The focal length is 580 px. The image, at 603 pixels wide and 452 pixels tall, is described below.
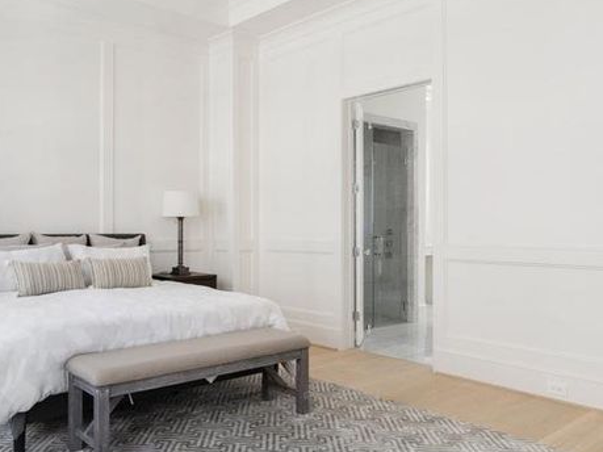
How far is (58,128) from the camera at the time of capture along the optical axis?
4.90 metres

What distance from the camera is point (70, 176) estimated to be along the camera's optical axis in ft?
16.3

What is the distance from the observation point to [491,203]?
4.59 m

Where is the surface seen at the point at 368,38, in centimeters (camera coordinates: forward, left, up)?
(531, -55, 164)

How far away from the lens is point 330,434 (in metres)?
3.31

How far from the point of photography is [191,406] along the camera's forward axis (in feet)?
11.9

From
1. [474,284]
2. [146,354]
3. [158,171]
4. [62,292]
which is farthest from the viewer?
[158,171]

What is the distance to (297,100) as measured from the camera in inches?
232

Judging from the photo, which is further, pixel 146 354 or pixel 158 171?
pixel 158 171

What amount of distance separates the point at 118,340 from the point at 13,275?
1.28 metres

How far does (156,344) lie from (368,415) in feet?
4.53

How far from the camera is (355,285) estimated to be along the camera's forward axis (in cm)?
563

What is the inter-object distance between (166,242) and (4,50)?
7.63 feet

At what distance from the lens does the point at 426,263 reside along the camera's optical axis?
5.59 meters

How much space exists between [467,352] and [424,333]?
4.02ft

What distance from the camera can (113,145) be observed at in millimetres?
5292

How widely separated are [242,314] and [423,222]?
2.41 m

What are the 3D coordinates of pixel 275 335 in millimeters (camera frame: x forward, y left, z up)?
(3548, 173, -666)

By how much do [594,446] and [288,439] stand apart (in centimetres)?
162

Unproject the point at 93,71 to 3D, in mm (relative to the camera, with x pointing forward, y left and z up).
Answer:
(5160, 1934, 1445)

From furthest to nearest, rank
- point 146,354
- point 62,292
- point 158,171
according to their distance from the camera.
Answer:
point 158,171 → point 62,292 → point 146,354

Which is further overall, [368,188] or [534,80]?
[368,188]

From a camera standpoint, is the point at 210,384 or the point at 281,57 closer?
the point at 210,384
